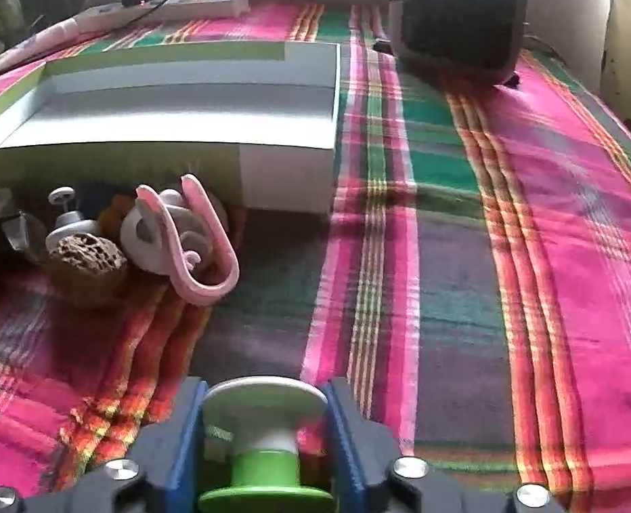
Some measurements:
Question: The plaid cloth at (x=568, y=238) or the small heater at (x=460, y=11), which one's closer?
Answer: It's the plaid cloth.

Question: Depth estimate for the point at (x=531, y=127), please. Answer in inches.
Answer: Roughly 11.0 in from the viewpoint.

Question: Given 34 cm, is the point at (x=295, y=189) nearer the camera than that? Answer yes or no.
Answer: Yes.

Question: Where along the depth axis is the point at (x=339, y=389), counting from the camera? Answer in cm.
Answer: That's 11.0 cm.

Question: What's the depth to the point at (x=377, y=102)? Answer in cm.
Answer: 28.0 cm from the camera.

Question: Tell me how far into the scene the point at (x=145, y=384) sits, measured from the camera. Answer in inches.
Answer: 4.9 in.

